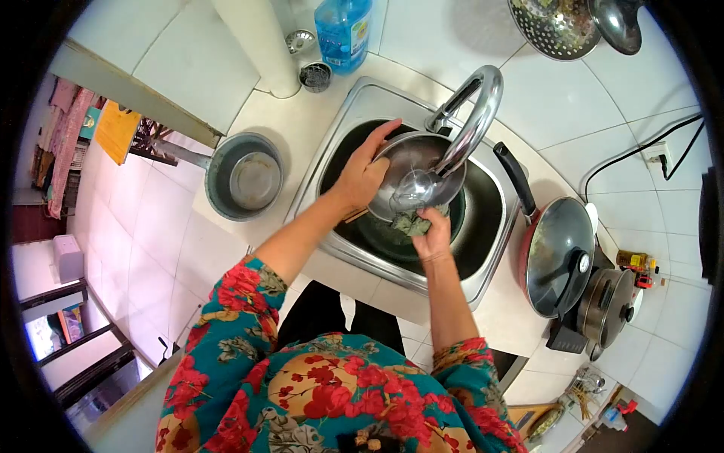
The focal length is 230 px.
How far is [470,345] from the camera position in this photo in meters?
0.299

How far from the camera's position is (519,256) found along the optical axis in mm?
460

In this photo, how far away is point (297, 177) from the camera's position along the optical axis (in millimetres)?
462

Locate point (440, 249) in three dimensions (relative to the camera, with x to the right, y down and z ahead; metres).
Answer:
(0.128, 0.038, 0.381)

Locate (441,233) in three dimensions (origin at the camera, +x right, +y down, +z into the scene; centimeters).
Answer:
(12.5, 0.9, 37.1)

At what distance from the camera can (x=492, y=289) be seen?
19.55 inches

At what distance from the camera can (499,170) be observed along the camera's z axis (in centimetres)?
48.9

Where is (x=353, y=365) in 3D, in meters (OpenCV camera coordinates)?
(-0.014, 0.159, 0.233)

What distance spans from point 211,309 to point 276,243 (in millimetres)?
115

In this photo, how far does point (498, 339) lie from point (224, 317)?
0.640 meters

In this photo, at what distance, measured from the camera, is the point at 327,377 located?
0.202 meters

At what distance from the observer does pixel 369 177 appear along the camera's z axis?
0.282 metres

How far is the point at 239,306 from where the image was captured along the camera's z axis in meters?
0.234

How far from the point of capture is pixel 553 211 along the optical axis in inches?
18.36
